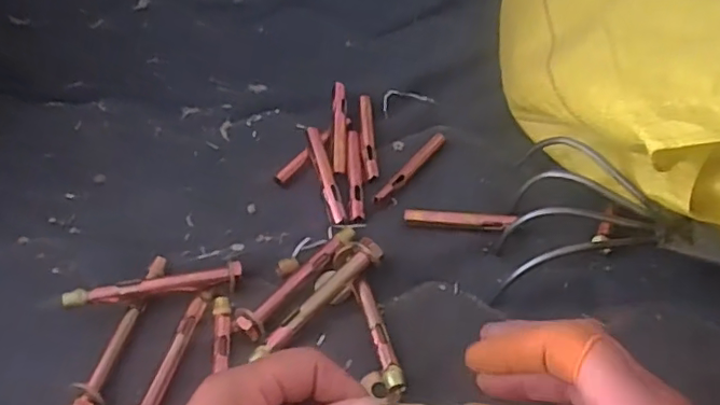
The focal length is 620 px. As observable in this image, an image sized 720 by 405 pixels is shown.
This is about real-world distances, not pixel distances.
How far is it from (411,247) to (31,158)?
11.97 inches

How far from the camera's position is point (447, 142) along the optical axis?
0.49 meters

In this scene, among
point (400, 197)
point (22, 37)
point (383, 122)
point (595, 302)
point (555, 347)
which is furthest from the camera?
point (22, 37)

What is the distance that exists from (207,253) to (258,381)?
0.17m

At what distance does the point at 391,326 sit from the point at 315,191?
0.400ft

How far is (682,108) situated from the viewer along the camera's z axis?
318 millimetres

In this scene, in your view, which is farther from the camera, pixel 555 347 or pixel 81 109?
pixel 81 109

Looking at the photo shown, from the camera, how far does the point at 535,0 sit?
496mm

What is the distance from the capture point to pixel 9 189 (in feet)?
1.53

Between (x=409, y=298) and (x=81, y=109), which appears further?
(x=81, y=109)

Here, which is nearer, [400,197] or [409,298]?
[409,298]

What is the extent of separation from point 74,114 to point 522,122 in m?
0.37

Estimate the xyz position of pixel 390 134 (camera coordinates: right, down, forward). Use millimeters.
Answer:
(25, -55, 497)

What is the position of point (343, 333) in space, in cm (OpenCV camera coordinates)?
(-1.1, 8.3, 39.1)

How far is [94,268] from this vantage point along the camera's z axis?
42.1 cm

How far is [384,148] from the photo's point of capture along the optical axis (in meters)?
0.49

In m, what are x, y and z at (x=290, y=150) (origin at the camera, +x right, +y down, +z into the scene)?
(-0.055, -0.041, 0.492)

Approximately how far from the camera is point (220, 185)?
464mm

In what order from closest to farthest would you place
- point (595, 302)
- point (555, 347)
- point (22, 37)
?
point (555, 347) → point (595, 302) → point (22, 37)

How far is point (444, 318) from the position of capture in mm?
398

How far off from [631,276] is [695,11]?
16.7 centimetres

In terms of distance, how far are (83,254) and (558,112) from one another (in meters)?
0.34

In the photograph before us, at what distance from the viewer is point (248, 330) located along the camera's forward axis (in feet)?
1.23
